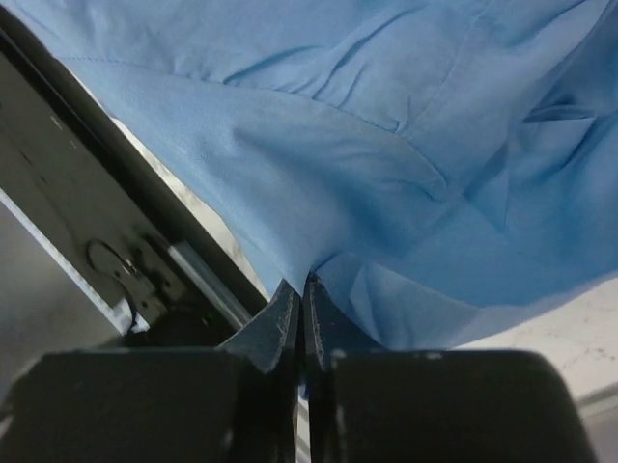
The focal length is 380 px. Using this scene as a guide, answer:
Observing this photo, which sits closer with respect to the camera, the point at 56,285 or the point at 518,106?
the point at 518,106

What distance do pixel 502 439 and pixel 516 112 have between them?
21.4cm

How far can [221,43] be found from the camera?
219mm

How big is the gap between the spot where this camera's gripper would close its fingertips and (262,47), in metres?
0.144

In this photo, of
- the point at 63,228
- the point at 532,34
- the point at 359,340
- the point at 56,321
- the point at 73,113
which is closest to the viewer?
the point at 359,340

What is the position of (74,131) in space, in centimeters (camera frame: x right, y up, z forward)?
(-21.3, 9.2, 34.2)

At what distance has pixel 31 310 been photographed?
427 millimetres

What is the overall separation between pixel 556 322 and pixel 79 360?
32.9 cm

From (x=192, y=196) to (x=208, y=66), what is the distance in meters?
0.135

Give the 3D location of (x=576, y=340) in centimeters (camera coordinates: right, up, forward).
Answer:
(20.4, -8.1, 28.2)

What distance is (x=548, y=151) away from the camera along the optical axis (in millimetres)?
210

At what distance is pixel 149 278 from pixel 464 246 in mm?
284

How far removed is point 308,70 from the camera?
206 millimetres

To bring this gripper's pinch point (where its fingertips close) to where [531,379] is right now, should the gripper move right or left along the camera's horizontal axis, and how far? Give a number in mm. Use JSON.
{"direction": "right", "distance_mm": 21}

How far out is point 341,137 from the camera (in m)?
0.192

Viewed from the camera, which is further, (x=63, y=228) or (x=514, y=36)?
(x=63, y=228)

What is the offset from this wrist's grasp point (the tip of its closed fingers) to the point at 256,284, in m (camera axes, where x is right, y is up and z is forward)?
(-0.044, -0.026, 0.192)

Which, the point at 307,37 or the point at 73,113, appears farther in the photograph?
the point at 73,113

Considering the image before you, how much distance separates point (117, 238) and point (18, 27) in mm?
199

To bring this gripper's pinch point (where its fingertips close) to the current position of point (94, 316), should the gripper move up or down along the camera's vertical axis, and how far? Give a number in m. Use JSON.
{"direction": "down", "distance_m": 0.070}

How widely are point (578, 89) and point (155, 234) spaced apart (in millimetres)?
334

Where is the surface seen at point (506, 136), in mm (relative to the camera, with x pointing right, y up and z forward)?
(110, 53, 206)

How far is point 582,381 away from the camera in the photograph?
0.950ft

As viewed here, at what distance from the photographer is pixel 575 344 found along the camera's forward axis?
283 millimetres

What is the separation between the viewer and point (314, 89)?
8.07 inches

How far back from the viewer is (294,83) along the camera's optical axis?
0.207 metres

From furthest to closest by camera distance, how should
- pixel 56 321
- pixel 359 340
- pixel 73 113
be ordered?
pixel 56 321 → pixel 73 113 → pixel 359 340
